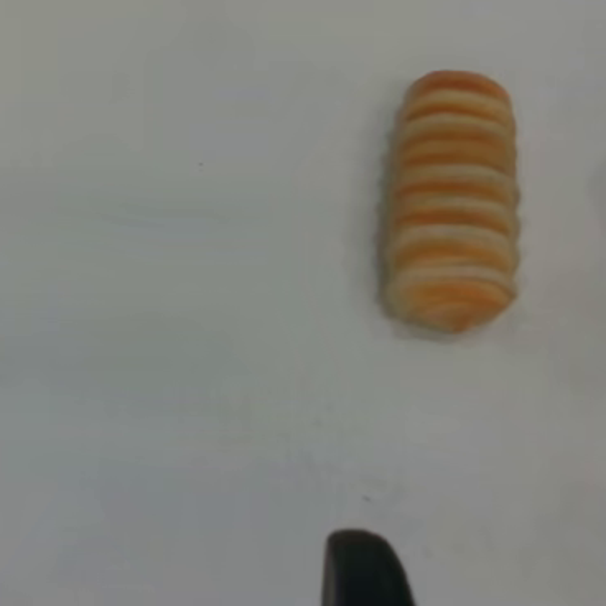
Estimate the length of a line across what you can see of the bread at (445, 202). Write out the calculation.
True size ≈ 6.5 cm
Endpoints: (382, 202), (517, 202)
Size in pixels = 517 - 382 = 135 px
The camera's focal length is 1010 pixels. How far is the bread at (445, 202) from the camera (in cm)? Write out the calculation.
Distance = focal length * true size / size in pixels = 1010 * 6.5 / 135 = 48.6 cm
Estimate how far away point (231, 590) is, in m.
0.444
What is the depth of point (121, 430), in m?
0.471
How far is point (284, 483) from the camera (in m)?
0.466
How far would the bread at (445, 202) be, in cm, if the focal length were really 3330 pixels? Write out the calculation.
Distance = focal length * true size / size in pixels = 3330 * 6.5 / 135 = 160.3 cm
